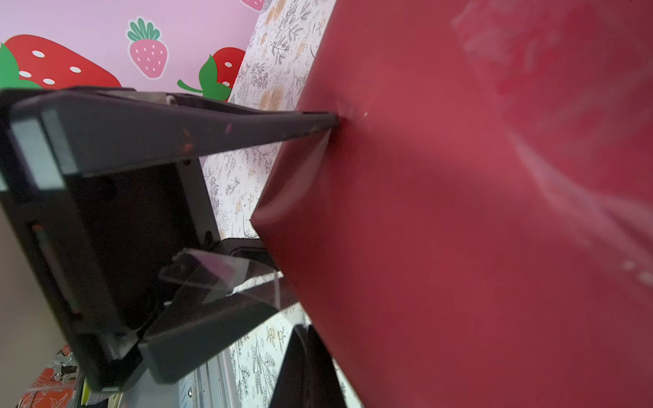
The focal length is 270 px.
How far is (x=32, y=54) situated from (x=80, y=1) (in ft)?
0.39

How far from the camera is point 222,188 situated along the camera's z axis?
431mm

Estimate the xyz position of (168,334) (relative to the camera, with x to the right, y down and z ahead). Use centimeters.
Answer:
(-5.2, 3.9, 8.7)

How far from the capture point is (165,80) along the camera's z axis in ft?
1.70

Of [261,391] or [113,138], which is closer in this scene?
[113,138]

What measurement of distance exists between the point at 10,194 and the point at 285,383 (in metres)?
0.09

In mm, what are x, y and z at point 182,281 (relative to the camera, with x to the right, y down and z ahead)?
(-57, 28, 104)

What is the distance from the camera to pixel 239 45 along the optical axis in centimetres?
55.6

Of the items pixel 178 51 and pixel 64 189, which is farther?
pixel 178 51

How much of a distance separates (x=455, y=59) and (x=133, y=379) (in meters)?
0.14

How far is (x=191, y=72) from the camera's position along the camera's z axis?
0.54m

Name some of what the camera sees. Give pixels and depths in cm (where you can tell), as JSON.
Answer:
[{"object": "tablecloth", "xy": [286, 34], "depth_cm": 36.0}, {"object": "paper", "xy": [513, 244]}]

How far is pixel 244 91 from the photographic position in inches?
18.01

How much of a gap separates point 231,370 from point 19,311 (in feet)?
0.77

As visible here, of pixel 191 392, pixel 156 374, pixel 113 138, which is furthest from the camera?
pixel 191 392

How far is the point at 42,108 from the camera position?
0.06 meters

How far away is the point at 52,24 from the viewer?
1.338 ft

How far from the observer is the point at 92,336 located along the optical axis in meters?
0.09
